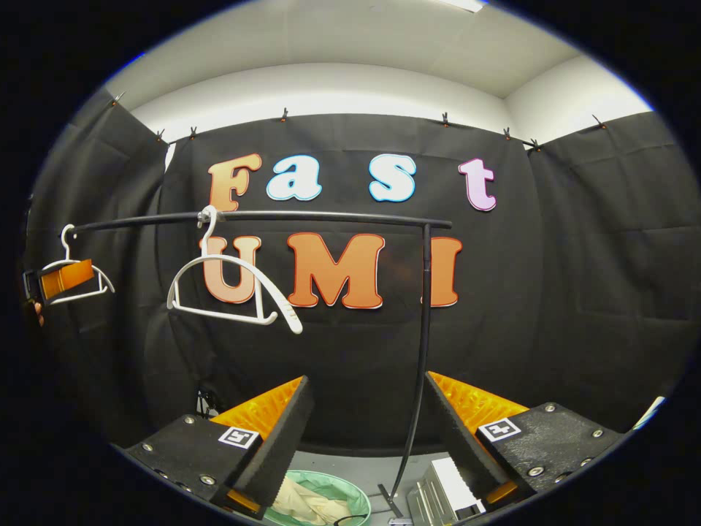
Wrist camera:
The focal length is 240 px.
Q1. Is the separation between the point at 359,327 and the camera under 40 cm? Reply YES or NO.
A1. NO.

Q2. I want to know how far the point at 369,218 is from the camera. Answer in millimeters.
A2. I'd say 428 mm.

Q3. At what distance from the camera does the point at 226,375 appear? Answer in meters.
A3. Close to 0.946 m.

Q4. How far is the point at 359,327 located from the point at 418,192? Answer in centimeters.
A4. I get 70.8 cm.

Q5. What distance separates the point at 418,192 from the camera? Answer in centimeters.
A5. Looks like 95.7 cm.

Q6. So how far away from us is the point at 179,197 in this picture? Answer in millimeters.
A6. 921 mm.

